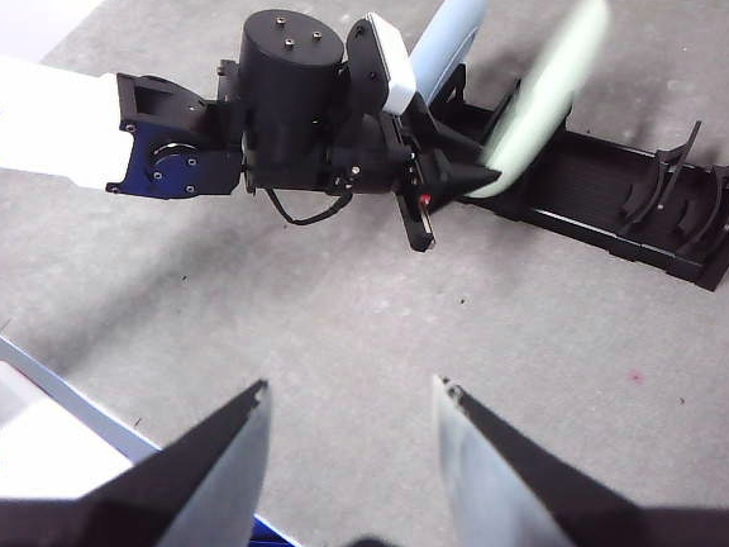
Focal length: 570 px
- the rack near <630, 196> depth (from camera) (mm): 550
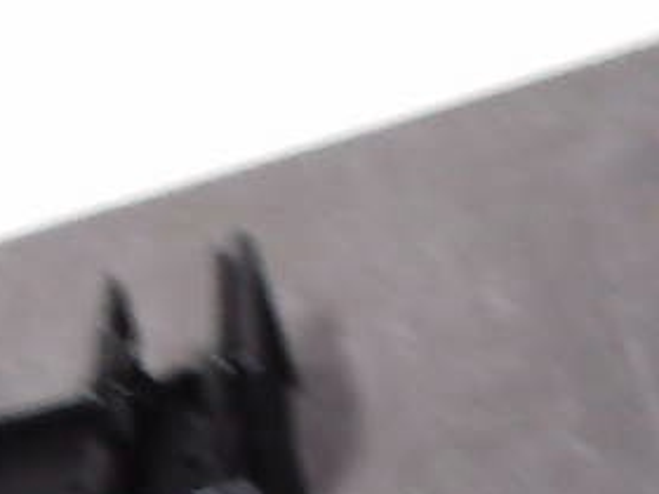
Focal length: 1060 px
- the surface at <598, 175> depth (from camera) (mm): 627
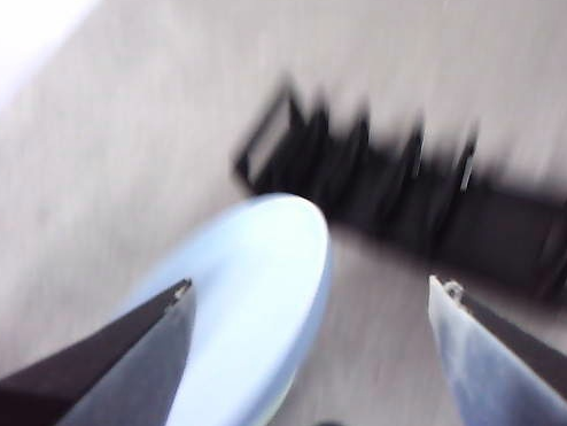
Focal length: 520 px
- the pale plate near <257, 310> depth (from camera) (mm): 369
